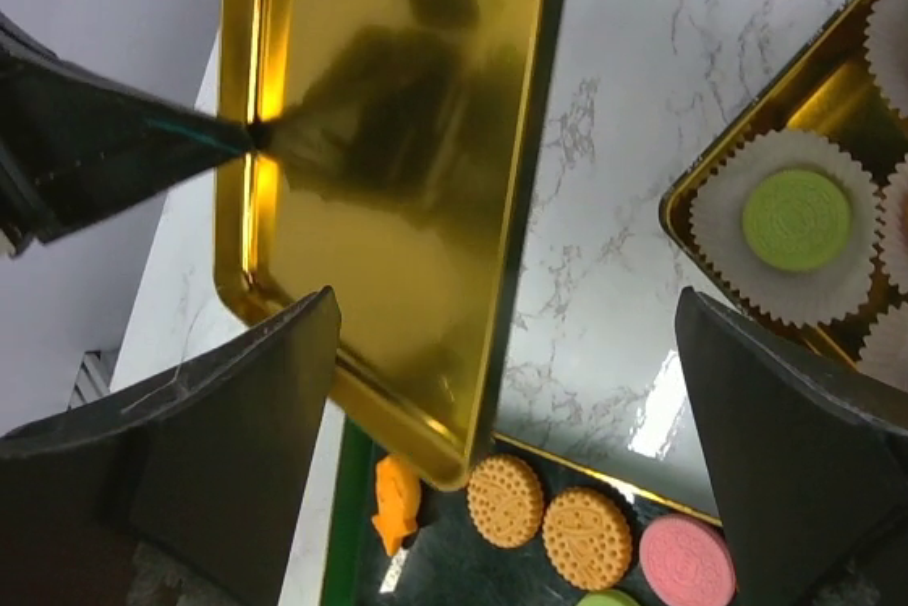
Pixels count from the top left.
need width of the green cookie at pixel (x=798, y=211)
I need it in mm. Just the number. 44
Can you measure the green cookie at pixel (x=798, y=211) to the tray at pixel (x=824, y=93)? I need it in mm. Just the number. 52
